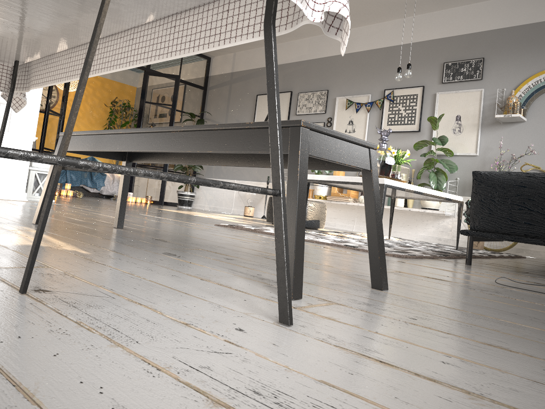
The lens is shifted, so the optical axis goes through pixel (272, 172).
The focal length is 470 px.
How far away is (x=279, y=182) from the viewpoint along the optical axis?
0.94 meters

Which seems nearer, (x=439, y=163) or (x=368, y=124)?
(x=439, y=163)

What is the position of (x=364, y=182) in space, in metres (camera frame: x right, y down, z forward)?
(0.29, 0.03, 1.50)

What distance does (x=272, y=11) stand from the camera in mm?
1025

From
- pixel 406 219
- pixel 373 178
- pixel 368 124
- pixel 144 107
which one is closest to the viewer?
pixel 373 178

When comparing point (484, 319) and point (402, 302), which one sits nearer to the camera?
point (484, 319)

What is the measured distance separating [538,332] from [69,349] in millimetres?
1025

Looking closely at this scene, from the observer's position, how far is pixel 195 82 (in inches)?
359

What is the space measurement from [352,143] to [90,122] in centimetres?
994

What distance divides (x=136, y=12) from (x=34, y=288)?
0.84 m

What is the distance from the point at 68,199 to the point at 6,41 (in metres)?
4.38

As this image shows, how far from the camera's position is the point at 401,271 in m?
2.08

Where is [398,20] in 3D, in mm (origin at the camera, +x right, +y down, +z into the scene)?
(1758, -2110, 6549)

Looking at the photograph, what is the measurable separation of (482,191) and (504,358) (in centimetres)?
217

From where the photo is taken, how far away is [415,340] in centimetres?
89

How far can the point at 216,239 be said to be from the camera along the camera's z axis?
2592mm

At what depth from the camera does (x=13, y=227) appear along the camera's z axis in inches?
80.3

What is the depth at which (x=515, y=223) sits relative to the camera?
269 cm

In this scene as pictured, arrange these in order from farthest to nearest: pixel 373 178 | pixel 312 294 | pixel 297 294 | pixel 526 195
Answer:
pixel 526 195 → pixel 373 178 → pixel 312 294 → pixel 297 294

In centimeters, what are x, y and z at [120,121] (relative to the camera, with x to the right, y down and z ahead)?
(-352, -117, 1087)

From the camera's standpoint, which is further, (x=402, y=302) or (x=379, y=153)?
(x=379, y=153)

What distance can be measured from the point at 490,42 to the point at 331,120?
239 centimetres

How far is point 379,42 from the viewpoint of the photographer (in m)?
6.71
